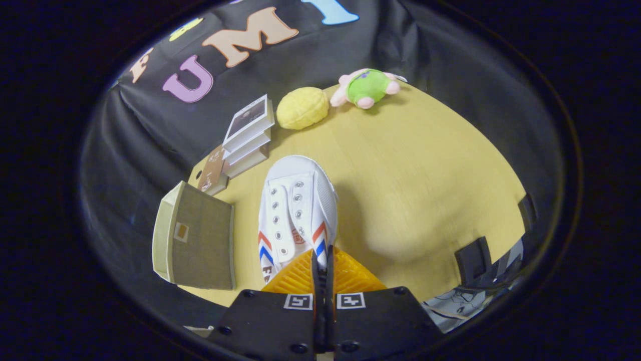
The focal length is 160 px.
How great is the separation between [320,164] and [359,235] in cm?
20.3

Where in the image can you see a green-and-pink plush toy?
(368, 87)

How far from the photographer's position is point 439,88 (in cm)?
54.9

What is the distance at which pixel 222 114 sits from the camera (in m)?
0.70

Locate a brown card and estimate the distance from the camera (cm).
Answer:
[213, 170], 50.0 cm

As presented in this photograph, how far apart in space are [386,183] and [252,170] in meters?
0.38

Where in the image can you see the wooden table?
(425, 175)

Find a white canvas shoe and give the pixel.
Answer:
(296, 205)

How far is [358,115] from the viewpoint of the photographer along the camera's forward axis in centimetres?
41.3

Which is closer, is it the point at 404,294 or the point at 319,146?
the point at 404,294

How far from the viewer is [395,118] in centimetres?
35.7

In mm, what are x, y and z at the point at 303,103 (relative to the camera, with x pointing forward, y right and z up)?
(394, -57, 262)

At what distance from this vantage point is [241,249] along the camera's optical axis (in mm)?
334

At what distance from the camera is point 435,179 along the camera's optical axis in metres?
0.25

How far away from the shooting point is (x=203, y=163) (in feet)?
2.35

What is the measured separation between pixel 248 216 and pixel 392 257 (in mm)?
341

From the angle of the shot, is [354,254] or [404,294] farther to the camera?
[354,254]

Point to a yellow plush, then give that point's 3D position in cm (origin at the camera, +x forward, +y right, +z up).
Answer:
(302, 107), at (39.6, -6.0, 24.7)

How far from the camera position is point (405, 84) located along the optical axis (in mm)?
406

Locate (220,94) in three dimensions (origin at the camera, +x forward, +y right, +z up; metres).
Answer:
(0.591, -0.540, 0.555)

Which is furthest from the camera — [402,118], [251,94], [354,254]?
[251,94]

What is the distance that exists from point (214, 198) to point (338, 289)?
39.8cm

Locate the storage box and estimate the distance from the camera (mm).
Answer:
(198, 240), 252 mm
